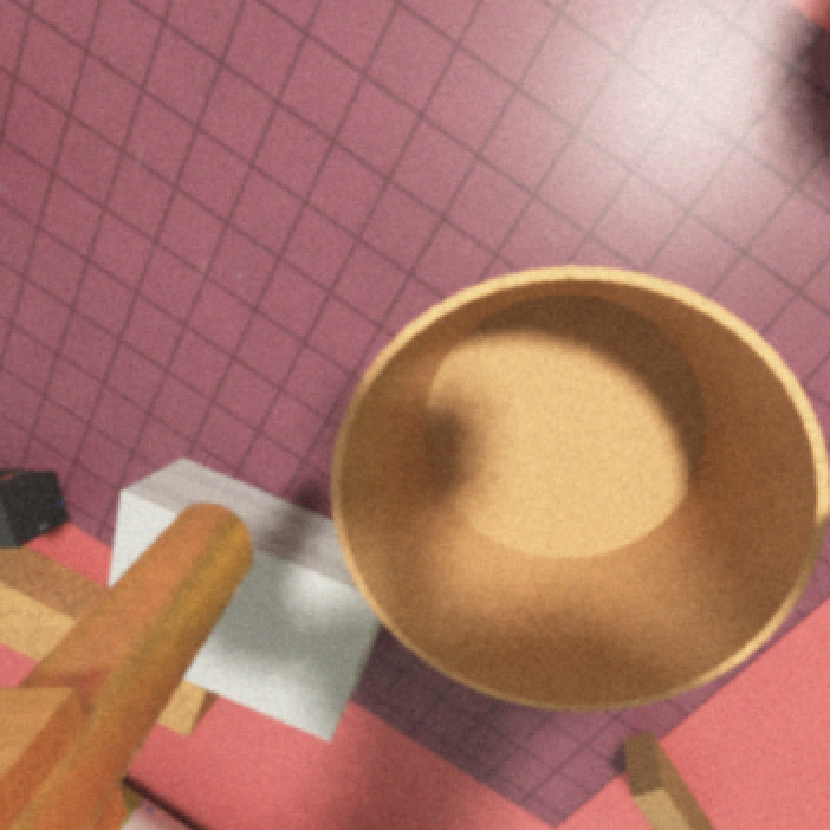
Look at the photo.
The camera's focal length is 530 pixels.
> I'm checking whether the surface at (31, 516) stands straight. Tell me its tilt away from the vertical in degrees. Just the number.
0
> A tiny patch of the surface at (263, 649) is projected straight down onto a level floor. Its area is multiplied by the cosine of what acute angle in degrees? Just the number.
0
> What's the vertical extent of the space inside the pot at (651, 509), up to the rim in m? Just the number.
0.057
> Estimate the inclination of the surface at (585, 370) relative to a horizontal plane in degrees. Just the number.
0
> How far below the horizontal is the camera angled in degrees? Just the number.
68
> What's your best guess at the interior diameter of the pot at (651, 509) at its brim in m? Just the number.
0.100
